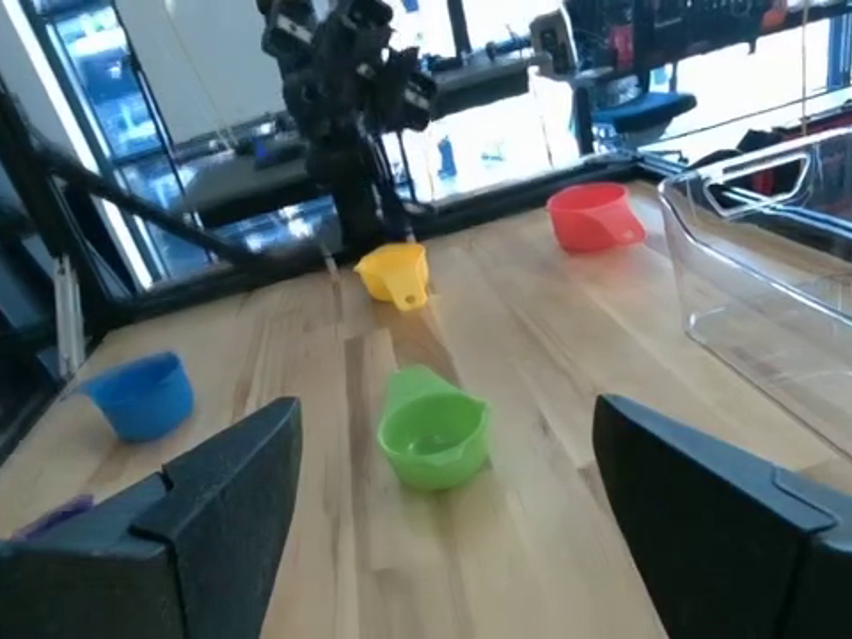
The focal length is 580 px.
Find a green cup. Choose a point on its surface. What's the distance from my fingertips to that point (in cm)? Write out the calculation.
Where the fingertips would meet: at (456, 420), depth: about 10.9 cm
Green cup: at (435, 435), depth: about 37.8 cm
Ahead = object depth - fingertip depth = 37.8 - 10.9 = 26.9 cm
Right of the fingertips: about 1.3 cm
Down from the fingertips: about 5.6 cm
Distance = sqrt(ahead^2 + right^2 + down^2) = sqrt(26.9^2 + 1.3^2 + 5.6^2) = 27.5 cm
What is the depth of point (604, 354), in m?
0.425
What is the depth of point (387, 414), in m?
0.367
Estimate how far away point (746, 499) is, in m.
0.067
